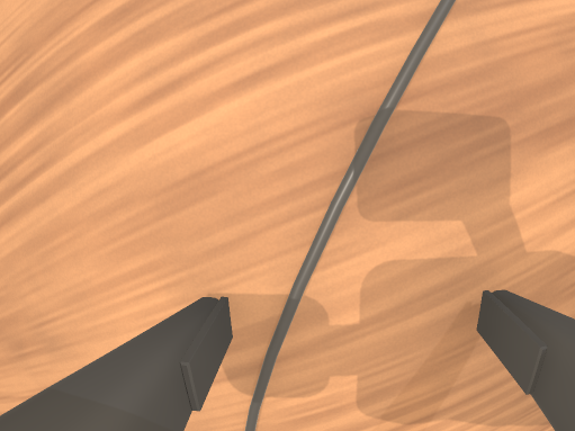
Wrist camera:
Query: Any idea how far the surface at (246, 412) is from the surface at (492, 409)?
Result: Straight line: 9.3 centimetres.
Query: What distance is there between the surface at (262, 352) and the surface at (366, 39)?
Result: It comes to 9.5 centimetres.
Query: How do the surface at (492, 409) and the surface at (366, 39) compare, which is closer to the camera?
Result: That would be the surface at (366, 39).
